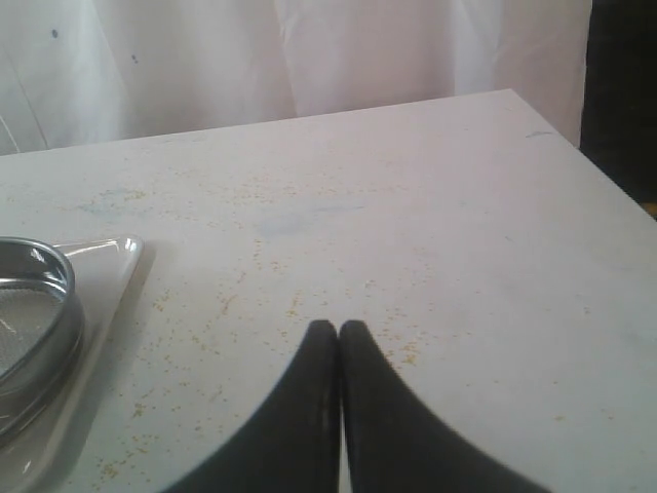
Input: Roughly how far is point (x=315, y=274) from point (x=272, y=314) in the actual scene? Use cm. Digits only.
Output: 5.2
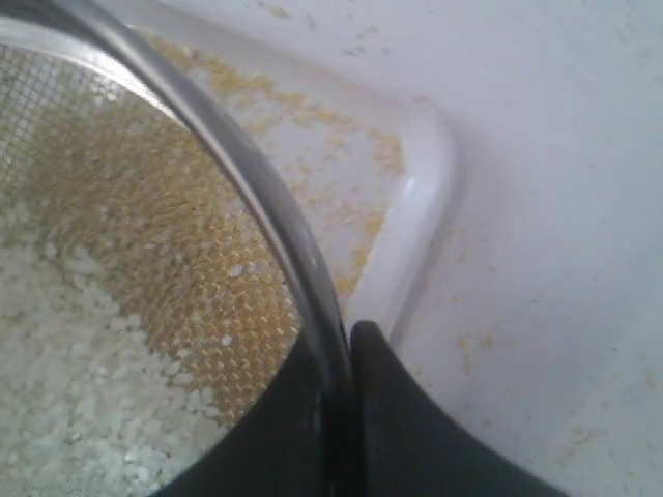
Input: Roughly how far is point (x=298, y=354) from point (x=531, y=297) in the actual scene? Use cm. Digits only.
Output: 12.2
